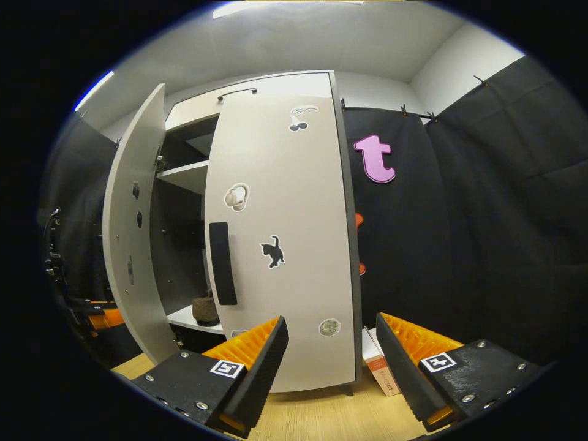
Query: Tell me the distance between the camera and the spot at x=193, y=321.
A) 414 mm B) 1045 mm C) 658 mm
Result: A) 414 mm
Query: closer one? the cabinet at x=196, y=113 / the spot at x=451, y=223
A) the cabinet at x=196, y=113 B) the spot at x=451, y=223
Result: A) the cabinet at x=196, y=113
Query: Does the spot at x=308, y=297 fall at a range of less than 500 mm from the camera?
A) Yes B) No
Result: A) Yes
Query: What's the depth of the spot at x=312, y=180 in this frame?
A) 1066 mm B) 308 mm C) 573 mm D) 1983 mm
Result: B) 308 mm
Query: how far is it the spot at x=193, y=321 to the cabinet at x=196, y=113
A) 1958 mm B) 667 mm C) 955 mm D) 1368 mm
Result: B) 667 mm
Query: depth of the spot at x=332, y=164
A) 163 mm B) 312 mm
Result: B) 312 mm
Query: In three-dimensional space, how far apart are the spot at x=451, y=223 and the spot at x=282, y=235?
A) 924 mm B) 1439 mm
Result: A) 924 mm
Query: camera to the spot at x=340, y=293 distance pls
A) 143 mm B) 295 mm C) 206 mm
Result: B) 295 mm
